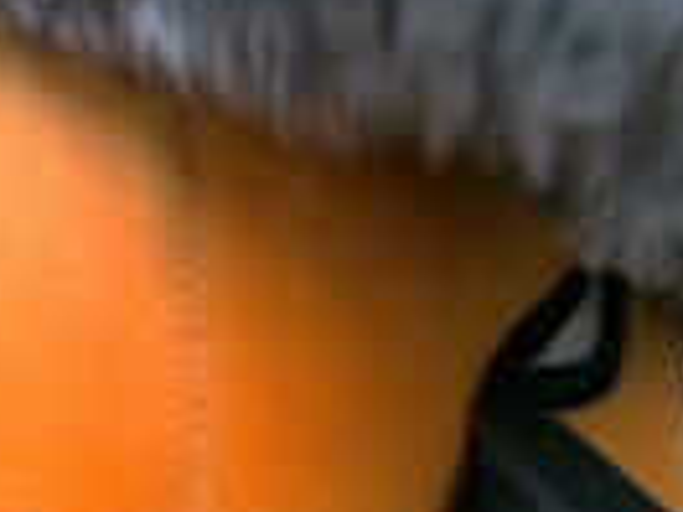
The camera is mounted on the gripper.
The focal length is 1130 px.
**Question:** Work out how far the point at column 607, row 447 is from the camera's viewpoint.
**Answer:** 4.0 in

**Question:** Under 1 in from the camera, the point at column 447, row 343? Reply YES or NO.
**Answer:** NO

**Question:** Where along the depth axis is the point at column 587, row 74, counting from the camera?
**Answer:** 2.9 in

